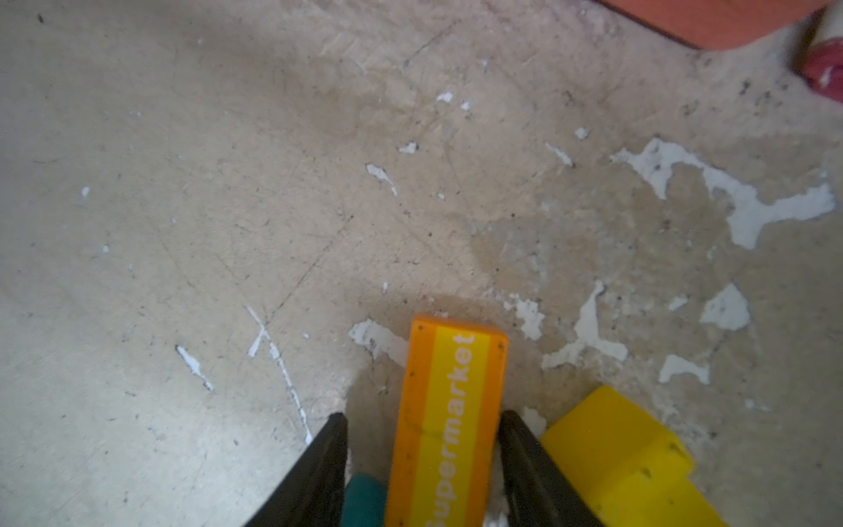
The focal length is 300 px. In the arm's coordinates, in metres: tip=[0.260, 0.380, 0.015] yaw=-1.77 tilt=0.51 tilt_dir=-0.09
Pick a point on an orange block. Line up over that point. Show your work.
Orange block: at (449, 414)
Going straight down, the gripper lands at: (417, 431)
Gap right in the image ≈ 0.010 m
Gap up in the image ≈ 0.009 m
Image right, in the arm's axes = (cos(yaw), sin(yaw)) = (cos(-1.77), sin(-1.77)) = (-0.198, -0.980)
Image up, in the arm's axes = (-sin(yaw), cos(yaw)) = (0.980, -0.198)
Move = gap right * image right + gap up * image up = 0.010 * (-0.198, -0.980) + 0.009 * (0.980, -0.198) = (0.007, -0.012) m
Goal = tip + move = (0.260, 0.380) + (0.007, -0.012) = (0.267, 0.368) m
Length of the move = sqrt(0.007^2 + (-0.012)^2) = 0.014 m
Already lined up (within 0.02 m)? 0.014 < 0.02, so yes
